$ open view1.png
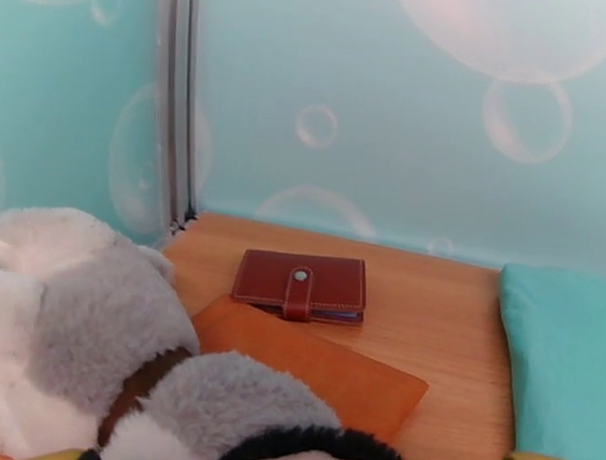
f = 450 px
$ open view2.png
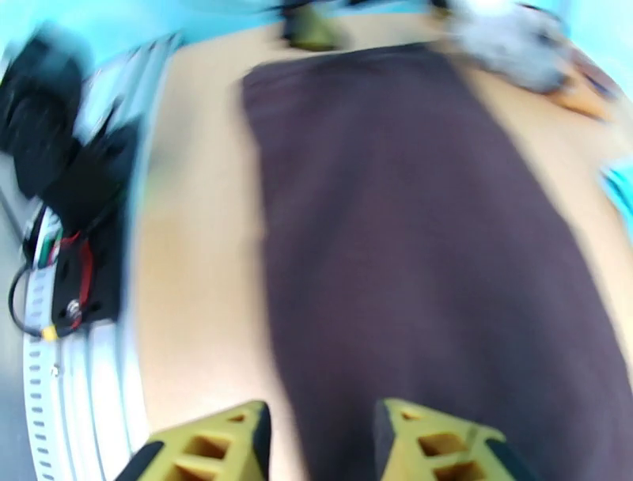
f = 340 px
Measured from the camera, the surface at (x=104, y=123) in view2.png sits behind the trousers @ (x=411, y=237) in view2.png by forty-eight millimetres.
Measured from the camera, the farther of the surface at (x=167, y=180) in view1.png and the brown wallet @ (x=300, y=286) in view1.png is the surface at (x=167, y=180) in view1.png.
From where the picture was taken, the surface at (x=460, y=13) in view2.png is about two hundred fifty-six millimetres away.
